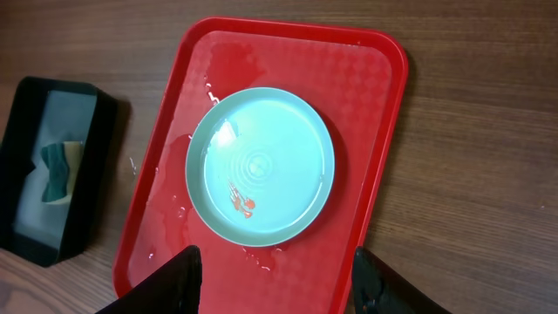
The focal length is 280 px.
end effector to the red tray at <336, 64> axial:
10.8 inches
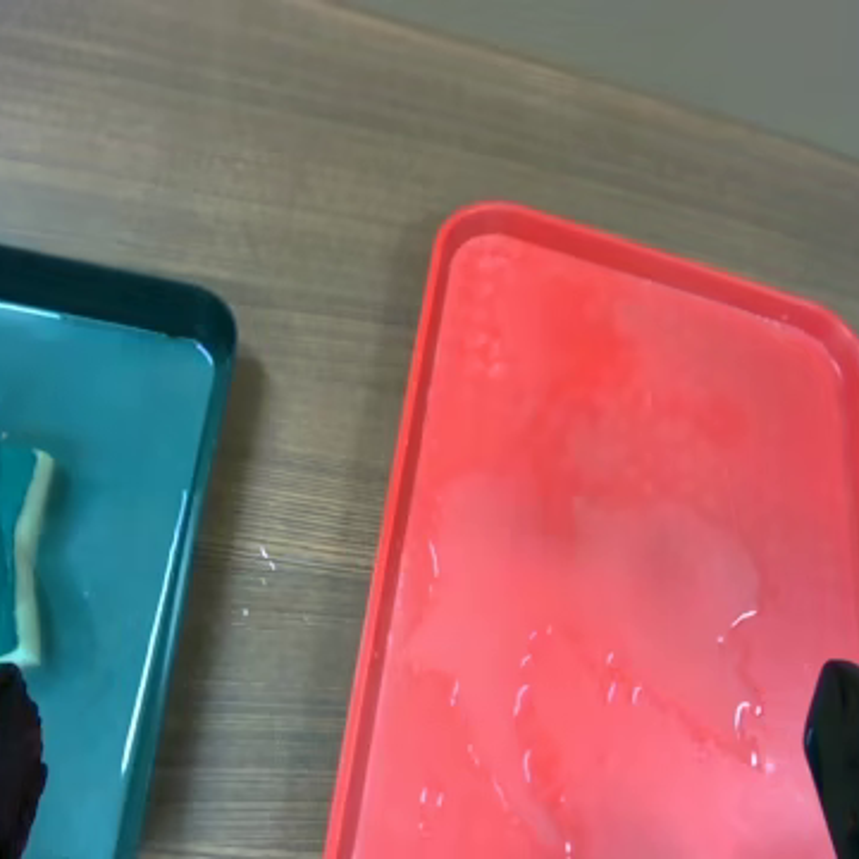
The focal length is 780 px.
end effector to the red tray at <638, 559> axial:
10.6 inches
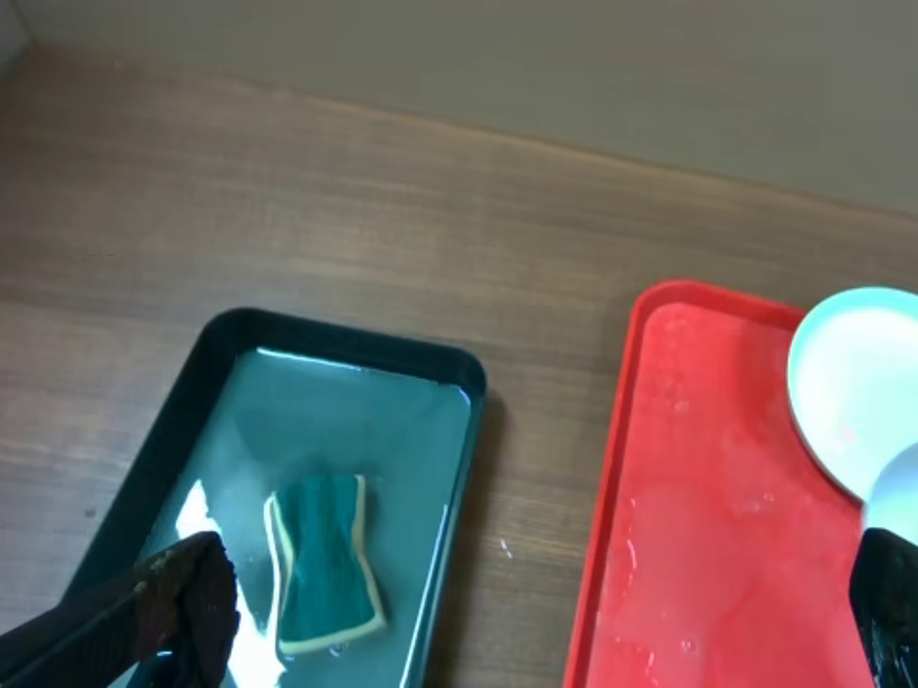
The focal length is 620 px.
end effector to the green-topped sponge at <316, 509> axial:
8.1 inches
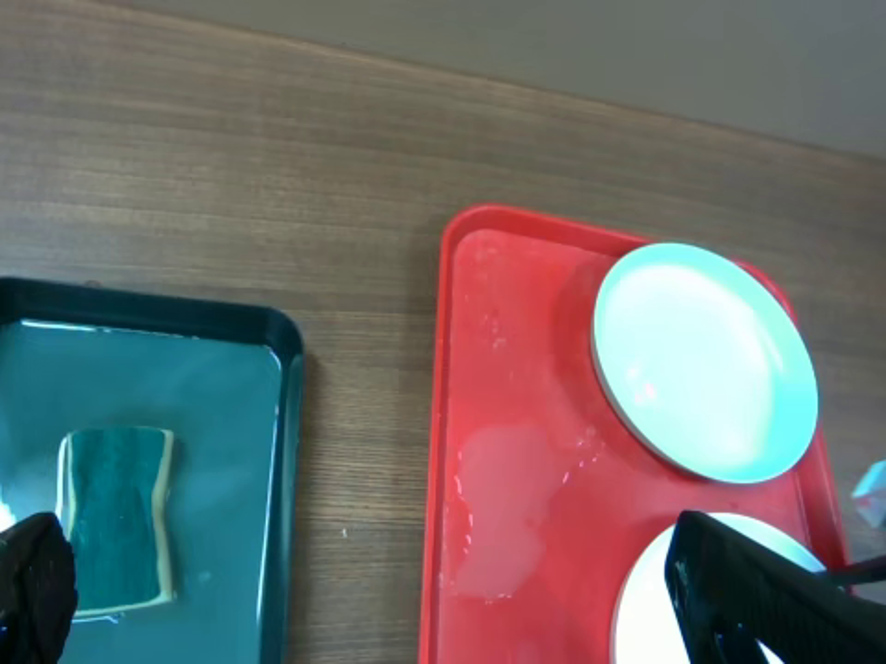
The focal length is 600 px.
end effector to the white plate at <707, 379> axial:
12.3 inches
